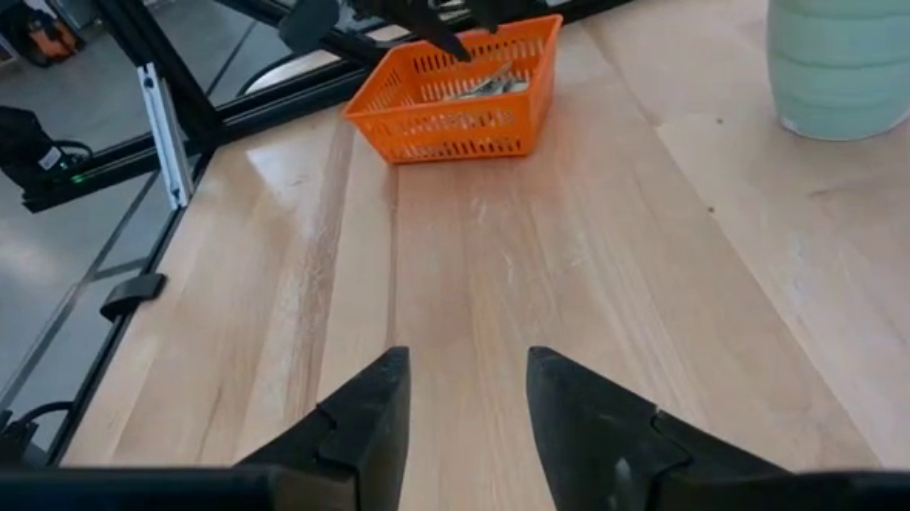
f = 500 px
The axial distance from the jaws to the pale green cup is six inches.
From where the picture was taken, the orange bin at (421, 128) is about fourteen inches away.
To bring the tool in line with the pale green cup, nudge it right.
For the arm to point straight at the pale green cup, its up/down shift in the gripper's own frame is three inches up.
